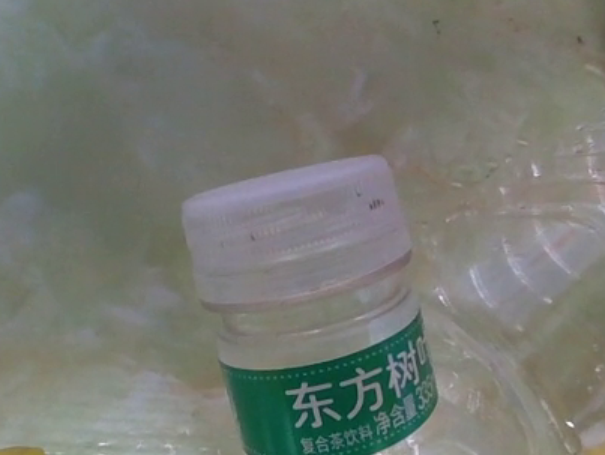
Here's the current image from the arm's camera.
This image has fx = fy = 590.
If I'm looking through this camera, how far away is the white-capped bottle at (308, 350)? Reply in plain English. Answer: 96 millimeters from the camera.
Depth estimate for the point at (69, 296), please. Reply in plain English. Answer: 123 millimeters or so.
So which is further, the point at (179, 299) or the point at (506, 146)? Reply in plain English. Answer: the point at (506, 146)
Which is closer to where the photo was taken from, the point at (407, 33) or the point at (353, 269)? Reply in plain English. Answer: The point at (353, 269) is closer to the camera.
